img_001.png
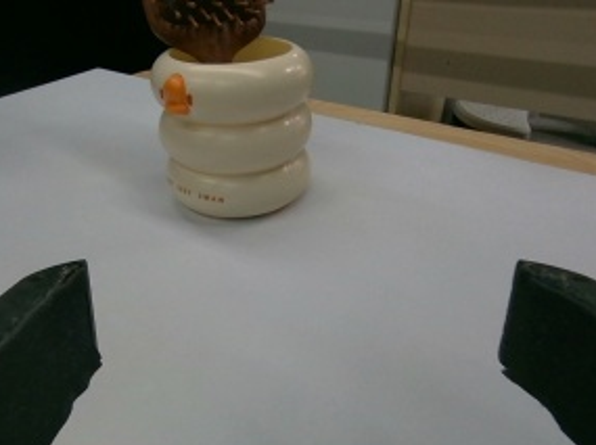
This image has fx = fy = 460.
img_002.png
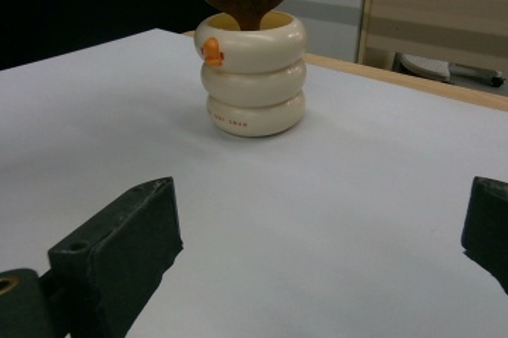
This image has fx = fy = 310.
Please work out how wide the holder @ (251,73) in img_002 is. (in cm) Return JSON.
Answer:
{"value_cm": 9.6}
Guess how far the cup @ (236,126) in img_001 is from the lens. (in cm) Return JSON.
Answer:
{"value_cm": 26.8}
